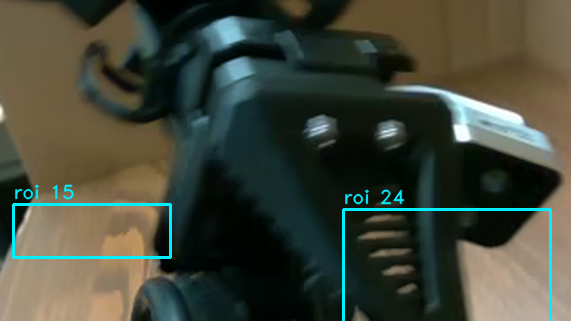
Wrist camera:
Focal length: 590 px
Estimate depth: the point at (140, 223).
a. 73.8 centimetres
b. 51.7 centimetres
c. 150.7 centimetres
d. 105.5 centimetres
a.
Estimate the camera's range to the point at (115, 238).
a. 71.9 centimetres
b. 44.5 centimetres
a.
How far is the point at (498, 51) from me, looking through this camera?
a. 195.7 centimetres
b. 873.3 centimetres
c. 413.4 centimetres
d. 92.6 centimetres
d.
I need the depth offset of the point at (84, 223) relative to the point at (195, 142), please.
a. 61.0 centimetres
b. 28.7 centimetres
a.
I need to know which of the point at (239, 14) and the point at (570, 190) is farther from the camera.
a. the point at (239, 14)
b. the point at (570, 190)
b.
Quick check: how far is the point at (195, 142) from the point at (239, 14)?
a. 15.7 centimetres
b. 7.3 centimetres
b.
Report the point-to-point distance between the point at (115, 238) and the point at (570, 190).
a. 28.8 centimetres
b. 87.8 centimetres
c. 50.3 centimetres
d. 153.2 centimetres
c.
